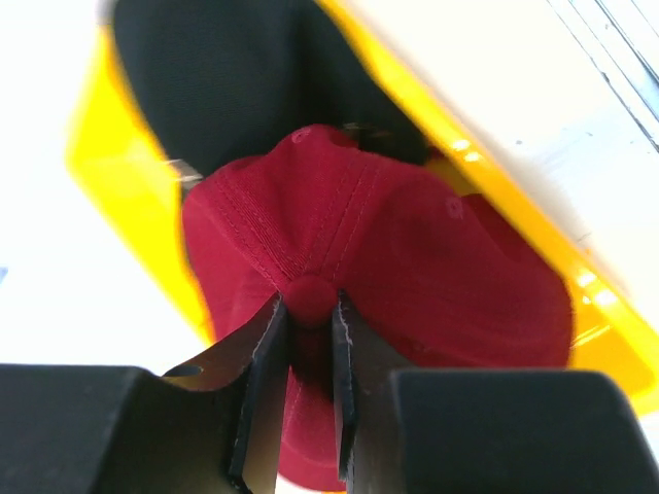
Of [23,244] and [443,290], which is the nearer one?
[443,290]

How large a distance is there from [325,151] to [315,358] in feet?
0.27

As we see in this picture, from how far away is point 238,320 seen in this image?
6.09 inches

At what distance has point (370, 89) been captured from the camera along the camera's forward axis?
200mm

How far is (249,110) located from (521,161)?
155 mm

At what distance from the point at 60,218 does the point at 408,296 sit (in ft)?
1.61

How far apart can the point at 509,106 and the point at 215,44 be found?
16.1 cm

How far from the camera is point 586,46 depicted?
0.20m

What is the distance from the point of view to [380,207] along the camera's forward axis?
15.1 cm

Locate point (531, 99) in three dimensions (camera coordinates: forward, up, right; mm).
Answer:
(220, 85, 111)

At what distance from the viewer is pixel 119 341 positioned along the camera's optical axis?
49.9 centimetres

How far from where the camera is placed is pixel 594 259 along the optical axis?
0.749 ft

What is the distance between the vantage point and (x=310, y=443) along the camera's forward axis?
0.450 ft

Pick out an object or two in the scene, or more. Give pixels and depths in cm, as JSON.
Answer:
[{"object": "yellow bin", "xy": [124, 206], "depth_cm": 34.1}, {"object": "red hat", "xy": [412, 257], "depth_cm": 15.9}]

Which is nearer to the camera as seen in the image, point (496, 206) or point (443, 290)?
point (443, 290)

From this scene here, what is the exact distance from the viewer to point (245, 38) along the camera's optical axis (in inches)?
7.51

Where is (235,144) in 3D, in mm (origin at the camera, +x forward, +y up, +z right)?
(217, 59, -51)

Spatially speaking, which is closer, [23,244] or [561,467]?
[561,467]
